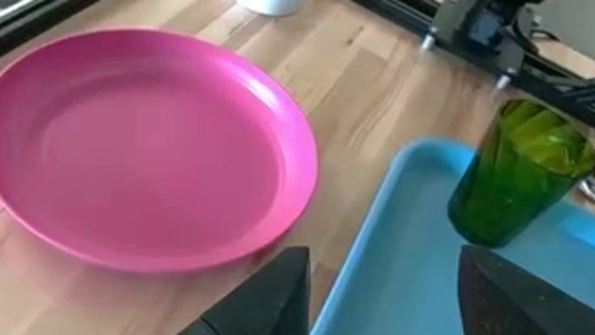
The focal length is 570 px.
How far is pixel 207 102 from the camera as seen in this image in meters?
0.523

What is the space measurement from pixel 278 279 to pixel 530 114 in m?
0.438

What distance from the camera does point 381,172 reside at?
21.18 inches

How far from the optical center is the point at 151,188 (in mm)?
445

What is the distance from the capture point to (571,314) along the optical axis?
74 mm

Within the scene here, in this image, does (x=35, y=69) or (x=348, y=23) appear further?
(x=348, y=23)

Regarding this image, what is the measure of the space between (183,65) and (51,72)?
0.367ft

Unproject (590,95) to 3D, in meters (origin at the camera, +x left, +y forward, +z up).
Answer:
(-0.370, 0.690, 0.091)

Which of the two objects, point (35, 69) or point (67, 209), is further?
point (35, 69)

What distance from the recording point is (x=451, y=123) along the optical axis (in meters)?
0.625

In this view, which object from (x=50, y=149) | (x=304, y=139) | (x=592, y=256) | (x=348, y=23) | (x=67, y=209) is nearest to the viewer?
(x=67, y=209)

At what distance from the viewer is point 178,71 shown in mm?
530

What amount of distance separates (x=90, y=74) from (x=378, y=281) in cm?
29.7

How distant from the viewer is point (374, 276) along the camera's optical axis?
1.475ft

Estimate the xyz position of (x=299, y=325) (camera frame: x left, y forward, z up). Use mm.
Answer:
(0, 89, -25)

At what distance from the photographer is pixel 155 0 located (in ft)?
2.022

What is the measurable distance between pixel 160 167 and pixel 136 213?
49mm

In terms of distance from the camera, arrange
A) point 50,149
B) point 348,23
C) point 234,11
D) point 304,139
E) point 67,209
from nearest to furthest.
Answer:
1. point 67,209
2. point 50,149
3. point 304,139
4. point 234,11
5. point 348,23

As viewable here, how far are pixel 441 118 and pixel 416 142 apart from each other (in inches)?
3.71

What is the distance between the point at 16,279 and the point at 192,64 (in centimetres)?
24.5

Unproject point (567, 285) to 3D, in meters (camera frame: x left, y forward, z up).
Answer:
(-0.247, 0.499, -0.107)

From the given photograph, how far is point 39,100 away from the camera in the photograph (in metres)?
0.459

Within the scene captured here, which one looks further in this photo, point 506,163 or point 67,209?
point 506,163
